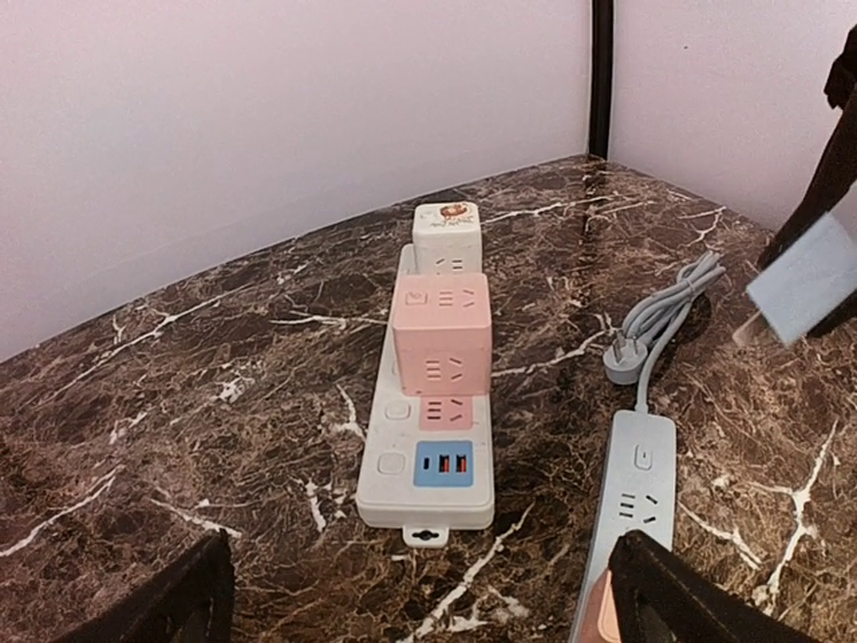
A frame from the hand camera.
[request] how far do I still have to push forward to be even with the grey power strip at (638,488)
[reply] 112 millimetres.
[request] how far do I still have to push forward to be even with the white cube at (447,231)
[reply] 304 millimetres.
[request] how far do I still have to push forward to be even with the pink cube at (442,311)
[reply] 197 millimetres.
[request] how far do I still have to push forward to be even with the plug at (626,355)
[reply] 228 millimetres.
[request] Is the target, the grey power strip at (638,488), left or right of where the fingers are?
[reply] Right.
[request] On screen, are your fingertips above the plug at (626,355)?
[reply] No.
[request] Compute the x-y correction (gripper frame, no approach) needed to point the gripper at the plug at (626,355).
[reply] 156 millimetres right, then 69 millimetres down.
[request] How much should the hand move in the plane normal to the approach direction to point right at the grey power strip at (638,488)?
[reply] 124 millimetres right, then 94 millimetres down.
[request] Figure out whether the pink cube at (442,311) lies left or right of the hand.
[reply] Right.
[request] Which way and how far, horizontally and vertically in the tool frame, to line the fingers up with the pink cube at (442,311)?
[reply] 12 millimetres right, then 20 millimetres down.
